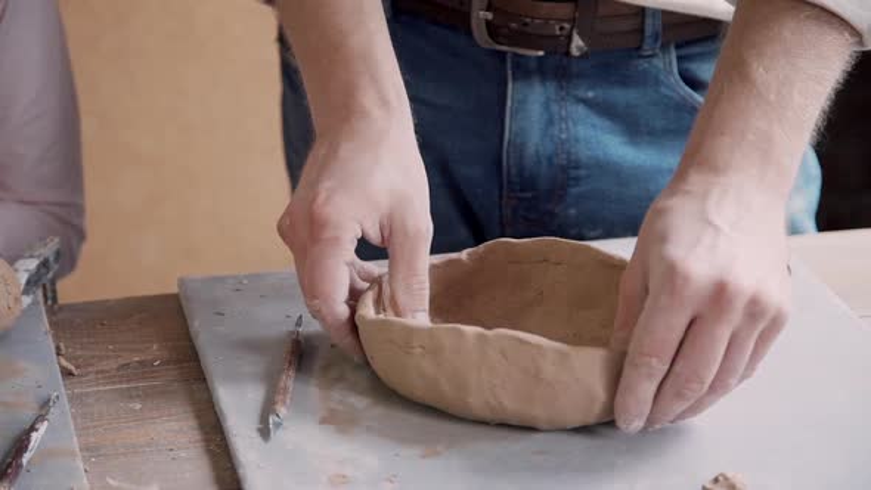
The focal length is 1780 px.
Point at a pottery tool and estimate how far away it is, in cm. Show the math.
Pixel: (285, 380)
Edges: (270, 437), (301, 316)
Apparent span = √((301 - 270)² + (437 - 316)²) = 125 px
Real span ≈ 7.5 cm
Distance = focal length · real span / apparent span = 1780 · 7.5 / 125 = 106.8 cm
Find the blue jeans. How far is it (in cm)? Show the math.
Pixel: (542, 133)
Edges: (285, 120), (812, 155)
Apparent span = √((812 - 285)² + (155 - 120)²) = 528 px
Real span ≈ 39.2 cm
Distance = focal length · real span / apparent span = 1780 · 39.2 / 528 = 132.2 cm
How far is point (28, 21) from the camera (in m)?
1.375
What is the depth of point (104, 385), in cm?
110.1
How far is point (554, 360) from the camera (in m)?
1.016
